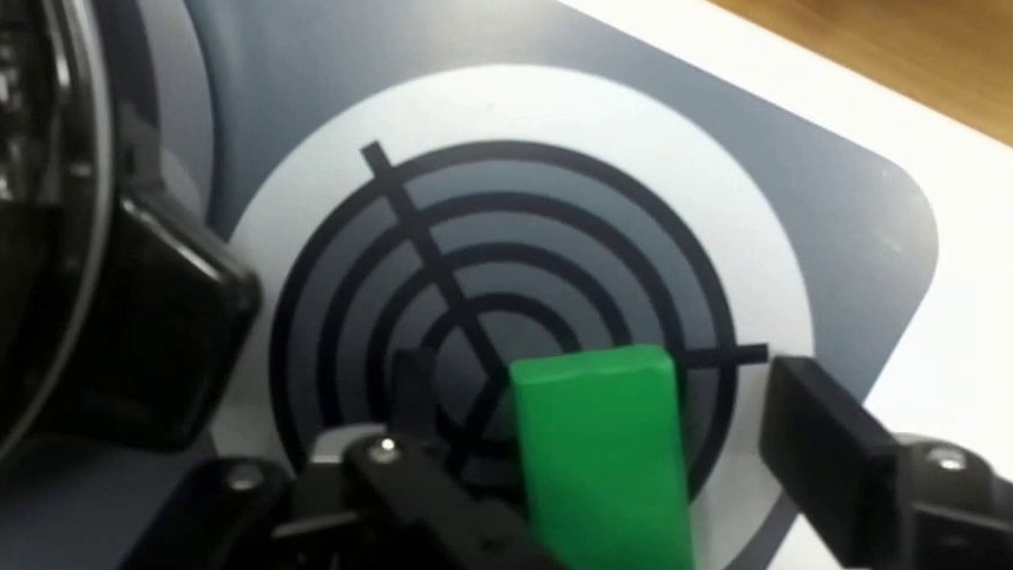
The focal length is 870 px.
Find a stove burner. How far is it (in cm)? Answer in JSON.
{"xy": [502, 253], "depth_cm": 16.6}
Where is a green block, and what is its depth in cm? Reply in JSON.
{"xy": [597, 398], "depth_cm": 15.6}
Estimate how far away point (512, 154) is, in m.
0.162
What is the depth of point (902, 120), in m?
0.157
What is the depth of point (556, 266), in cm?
16.6
